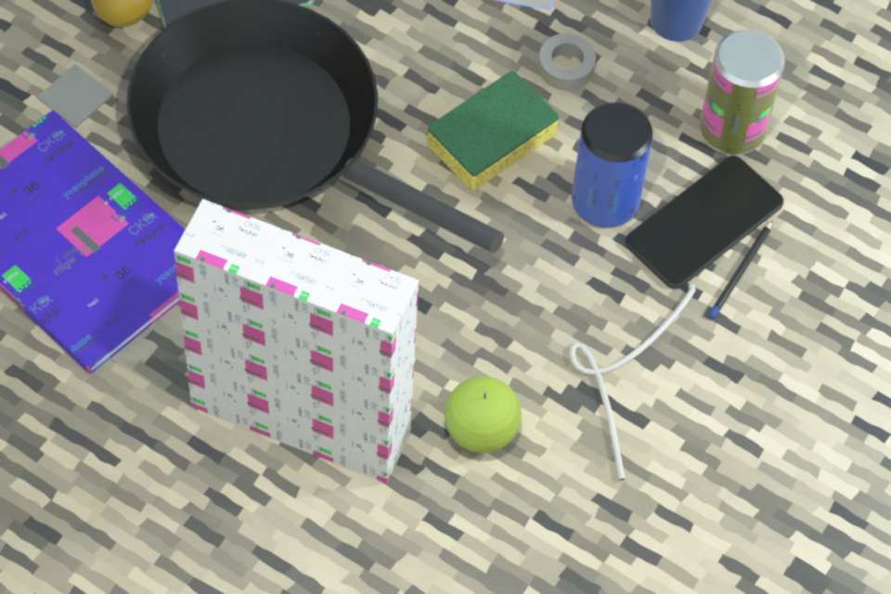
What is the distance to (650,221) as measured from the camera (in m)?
2.38

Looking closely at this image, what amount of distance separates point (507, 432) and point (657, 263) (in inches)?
9.85

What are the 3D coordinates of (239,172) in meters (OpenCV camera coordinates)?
(-0.197, -0.119, 2.394)

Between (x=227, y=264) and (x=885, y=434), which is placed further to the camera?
(x=885, y=434)

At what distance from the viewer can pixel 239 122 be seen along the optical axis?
7.948ft

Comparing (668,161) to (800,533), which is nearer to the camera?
(800,533)

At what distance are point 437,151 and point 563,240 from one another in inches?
5.98

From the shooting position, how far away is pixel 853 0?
8.295 ft

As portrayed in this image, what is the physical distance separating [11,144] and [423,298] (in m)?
0.42

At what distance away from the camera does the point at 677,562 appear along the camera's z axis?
2.21 m

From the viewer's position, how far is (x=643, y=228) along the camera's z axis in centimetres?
237.4

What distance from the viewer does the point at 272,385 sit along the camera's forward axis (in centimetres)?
216.6

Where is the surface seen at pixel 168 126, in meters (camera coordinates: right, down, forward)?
(-0.268, -0.165, 2.417)

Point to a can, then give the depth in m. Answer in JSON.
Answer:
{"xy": [611, 164], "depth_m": 2.284}

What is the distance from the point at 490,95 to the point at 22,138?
451 mm

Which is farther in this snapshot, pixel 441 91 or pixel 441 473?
pixel 441 91

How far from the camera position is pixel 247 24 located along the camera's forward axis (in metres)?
2.46

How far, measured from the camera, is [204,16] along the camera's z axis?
8.010 ft
